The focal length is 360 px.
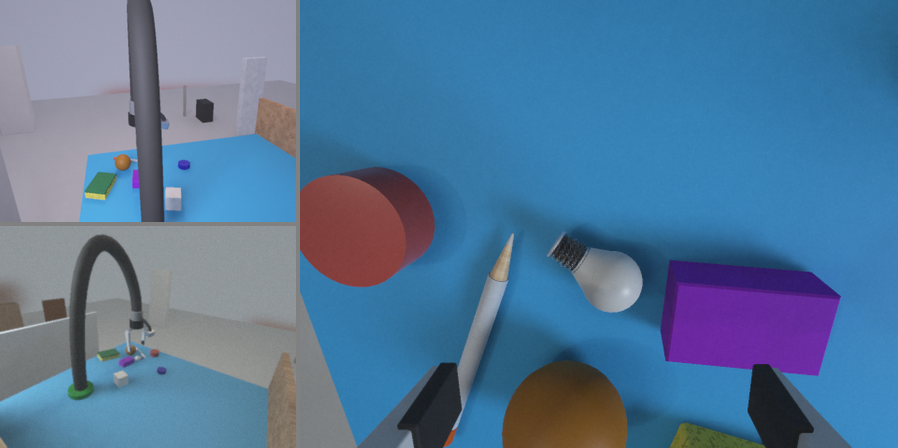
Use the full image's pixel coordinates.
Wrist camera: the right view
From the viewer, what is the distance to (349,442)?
1.319m

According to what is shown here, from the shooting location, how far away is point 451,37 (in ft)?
0.491

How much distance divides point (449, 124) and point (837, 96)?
164mm

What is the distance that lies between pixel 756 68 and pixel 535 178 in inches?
4.06

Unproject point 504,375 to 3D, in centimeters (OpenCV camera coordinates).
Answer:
(-5.1, 8.2, 19.6)

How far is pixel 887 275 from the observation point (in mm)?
166

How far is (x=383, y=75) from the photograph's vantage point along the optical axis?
0.156 metres

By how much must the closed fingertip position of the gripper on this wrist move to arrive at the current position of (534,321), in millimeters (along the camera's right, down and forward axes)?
(-34, 1, 76)

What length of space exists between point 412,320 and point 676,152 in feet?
0.519

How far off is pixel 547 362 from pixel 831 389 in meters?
0.147

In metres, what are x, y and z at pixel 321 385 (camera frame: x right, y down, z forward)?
(-0.963, 0.562, 1.253)

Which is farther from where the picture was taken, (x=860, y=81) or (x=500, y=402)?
(x=500, y=402)

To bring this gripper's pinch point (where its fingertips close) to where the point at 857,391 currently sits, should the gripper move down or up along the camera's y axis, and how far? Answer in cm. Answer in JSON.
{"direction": "down", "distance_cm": 3.6}

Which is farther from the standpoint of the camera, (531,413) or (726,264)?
(726,264)

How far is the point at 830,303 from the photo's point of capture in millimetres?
144

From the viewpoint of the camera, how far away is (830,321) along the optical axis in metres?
0.146

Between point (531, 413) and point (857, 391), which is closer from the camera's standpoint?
point (531, 413)

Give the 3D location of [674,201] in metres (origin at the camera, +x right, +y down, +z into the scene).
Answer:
(0.034, -0.010, 0.163)

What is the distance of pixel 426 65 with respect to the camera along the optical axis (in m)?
0.153

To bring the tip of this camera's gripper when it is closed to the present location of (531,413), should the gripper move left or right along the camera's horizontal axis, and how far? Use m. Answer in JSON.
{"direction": "left", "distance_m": 0.029}

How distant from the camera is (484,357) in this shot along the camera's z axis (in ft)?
0.634

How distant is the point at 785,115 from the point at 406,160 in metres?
0.167

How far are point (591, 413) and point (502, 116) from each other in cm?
13.0

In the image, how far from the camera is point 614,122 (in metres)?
0.155

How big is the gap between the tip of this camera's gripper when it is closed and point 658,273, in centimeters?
7.4
